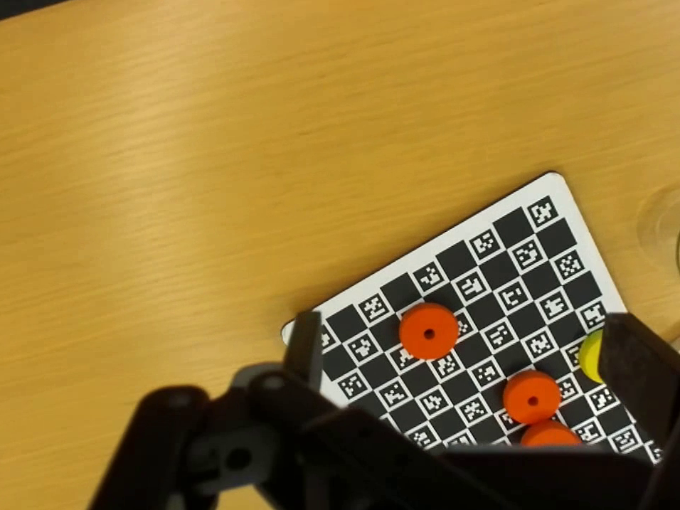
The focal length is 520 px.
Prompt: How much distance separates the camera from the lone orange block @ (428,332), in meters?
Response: 0.332 meters.

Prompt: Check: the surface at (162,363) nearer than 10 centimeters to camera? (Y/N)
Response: N.

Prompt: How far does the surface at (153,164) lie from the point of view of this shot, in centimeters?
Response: 32.8 centimeters.

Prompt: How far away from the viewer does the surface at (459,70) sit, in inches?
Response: 11.8 inches.

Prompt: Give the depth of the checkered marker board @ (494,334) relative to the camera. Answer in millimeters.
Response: 335 millimeters.

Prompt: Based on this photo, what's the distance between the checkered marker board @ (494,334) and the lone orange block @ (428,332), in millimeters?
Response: 44 millimeters.

